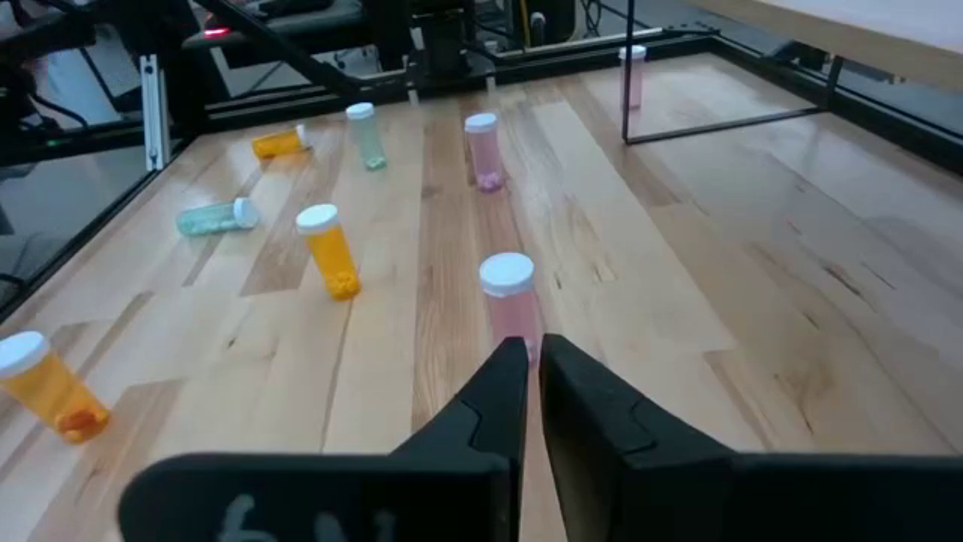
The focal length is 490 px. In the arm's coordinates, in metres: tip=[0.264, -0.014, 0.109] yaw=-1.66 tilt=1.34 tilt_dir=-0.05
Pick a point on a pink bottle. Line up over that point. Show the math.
Pink bottle: pixel (507, 307)
Going straight down, the gripper lands: below the picture
Error right in the picture ≈ -0.011 m
Error up in the picture ≈ 0.103 m
Picture right, in the arm's axes = (cos(yaw), sin(yaw)) = (cos(-1.66), sin(-1.66)) = (-0.089, -0.996)
Picture up, in the arm's axes = (-sin(yaw), cos(yaw)) = (0.996, -0.089)
Move = error right * picture right + error up * picture up = -0.011 * (-0.089, -0.996) + 0.103 * (0.996, -0.089) = (0.104, 0.002) m
Goal = tip + move = (0.264, -0.014) + (0.104, 0.002) = (0.368, -0.012) m
Distance to move = sqrt(0.104^2 + 0.002^2) = 0.104 m
Lined up already (within 0.02 m)? 0.104 >= 0.02, so no
